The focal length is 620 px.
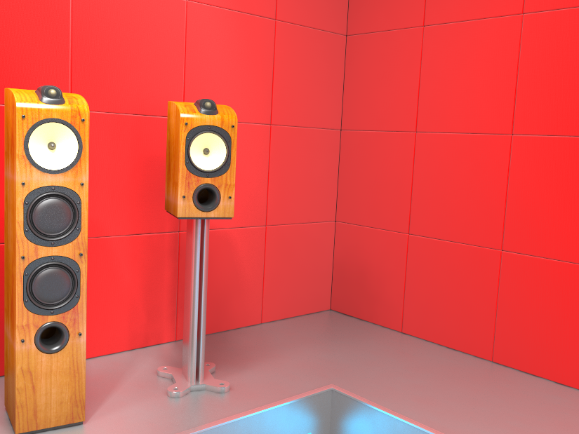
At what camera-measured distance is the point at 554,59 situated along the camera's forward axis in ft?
8.16

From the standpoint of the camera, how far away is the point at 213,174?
2.17 meters

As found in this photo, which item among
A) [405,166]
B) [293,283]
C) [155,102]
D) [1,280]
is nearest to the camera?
[1,280]

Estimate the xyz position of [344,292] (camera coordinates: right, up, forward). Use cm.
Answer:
(30, -41, 340)

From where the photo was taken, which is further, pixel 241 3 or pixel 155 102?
pixel 241 3

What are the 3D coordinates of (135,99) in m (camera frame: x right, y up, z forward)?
(-0.63, 0.48, 2.54)

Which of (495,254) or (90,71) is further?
(495,254)

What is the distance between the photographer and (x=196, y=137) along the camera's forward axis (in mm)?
2133

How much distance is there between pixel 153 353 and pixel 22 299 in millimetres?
910

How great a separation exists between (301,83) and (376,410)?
166 centimetres

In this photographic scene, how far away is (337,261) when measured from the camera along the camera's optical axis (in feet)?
11.3

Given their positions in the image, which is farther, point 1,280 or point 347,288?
point 347,288

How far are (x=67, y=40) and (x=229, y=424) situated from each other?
1514 millimetres

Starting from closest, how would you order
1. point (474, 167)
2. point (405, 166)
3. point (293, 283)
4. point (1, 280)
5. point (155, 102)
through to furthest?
point (1, 280)
point (155, 102)
point (474, 167)
point (405, 166)
point (293, 283)

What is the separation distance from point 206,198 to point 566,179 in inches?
56.1

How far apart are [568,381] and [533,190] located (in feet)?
2.57

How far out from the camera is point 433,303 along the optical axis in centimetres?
297

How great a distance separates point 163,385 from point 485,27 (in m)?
2.00

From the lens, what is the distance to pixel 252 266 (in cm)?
307

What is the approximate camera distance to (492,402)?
231 centimetres

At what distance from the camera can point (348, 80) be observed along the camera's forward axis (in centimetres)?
331

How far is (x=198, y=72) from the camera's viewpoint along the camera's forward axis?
2727 mm

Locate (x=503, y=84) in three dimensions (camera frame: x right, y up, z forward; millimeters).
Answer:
(916, 568, 2655)
